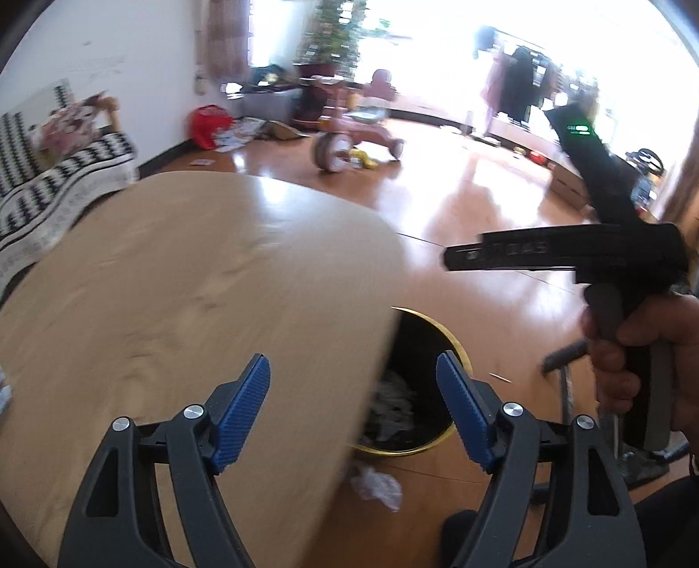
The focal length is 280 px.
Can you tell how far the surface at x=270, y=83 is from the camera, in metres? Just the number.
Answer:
1.917
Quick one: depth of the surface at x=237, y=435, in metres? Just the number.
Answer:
0.071
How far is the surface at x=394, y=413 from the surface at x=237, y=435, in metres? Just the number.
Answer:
0.489
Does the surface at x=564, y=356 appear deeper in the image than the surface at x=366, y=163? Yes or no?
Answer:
No
